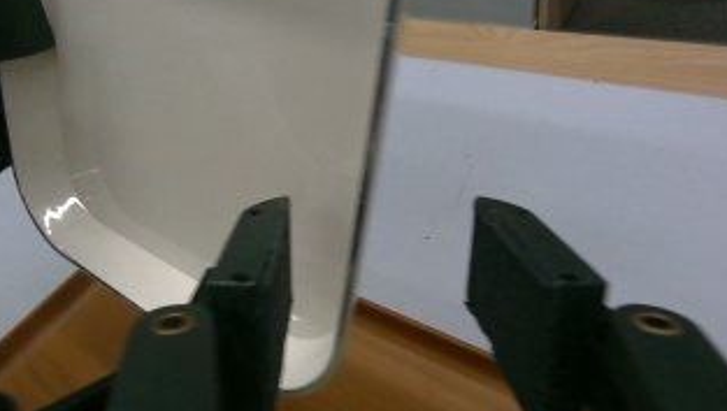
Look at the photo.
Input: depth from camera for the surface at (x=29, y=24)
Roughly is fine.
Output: That's 17 centimetres.
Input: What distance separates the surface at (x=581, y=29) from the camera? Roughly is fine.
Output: Depth: 148 centimetres.
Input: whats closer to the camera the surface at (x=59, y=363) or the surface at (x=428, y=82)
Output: Going with the surface at (x=59, y=363).
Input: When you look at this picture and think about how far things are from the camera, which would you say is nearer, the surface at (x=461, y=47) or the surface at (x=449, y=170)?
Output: Should be the surface at (x=449, y=170).
